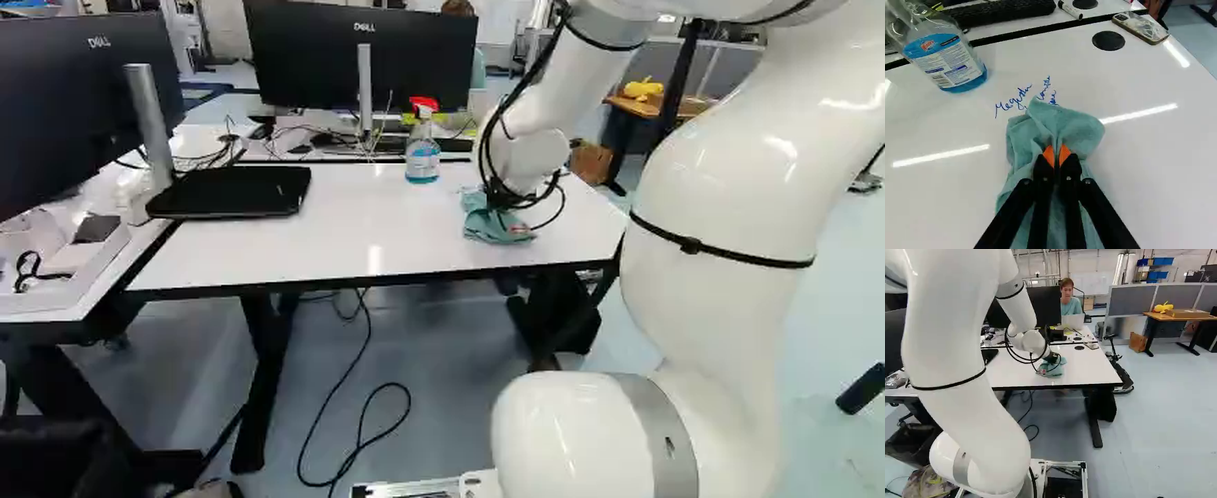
Q1. The point at (x=1157, y=192) vs the round black cap at (x=1108, y=41): is the first one farther from the camera?
A1. no

Q2. The phone at (x=1140, y=26) vs the point at (x=1187, y=239): is the first one farther from the camera?
A2. yes

Q3. The point at (x=1067, y=216) vs the point at (x=1150, y=85): is the first one farther from the camera?
A3. no

